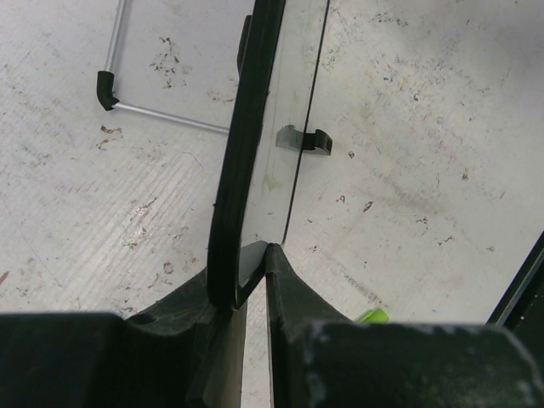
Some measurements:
In this photo, of pixel (116, 129) and pixel (470, 198), the more distant one is pixel (470, 198).
Between pixel (59, 39) and pixel (155, 324), the lens is nearest to pixel (155, 324).
In camera coordinates, pixel (306, 99) has a depth of 11.2 inches.
Pixel (331, 58) lies at roughly 11.7 inches from the camera.
The straight-line distance between pixel (331, 58) and pixel (470, 198) is 6.8 inches.
